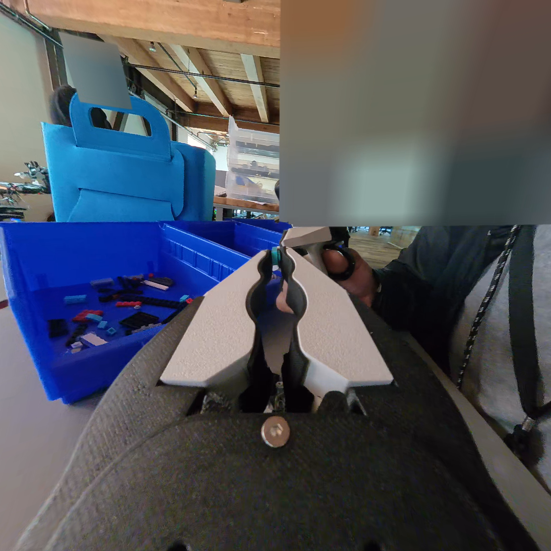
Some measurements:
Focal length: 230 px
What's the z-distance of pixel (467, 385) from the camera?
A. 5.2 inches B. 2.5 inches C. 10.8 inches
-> C. 10.8 inches
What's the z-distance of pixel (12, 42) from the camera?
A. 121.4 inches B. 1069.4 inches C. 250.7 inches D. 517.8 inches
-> A. 121.4 inches
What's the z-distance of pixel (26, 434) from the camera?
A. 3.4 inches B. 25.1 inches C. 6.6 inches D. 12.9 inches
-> C. 6.6 inches
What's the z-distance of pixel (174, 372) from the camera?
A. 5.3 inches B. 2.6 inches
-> B. 2.6 inches
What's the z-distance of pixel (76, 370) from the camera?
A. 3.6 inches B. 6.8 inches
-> B. 6.8 inches
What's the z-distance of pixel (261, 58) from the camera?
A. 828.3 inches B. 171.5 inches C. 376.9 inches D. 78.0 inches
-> B. 171.5 inches
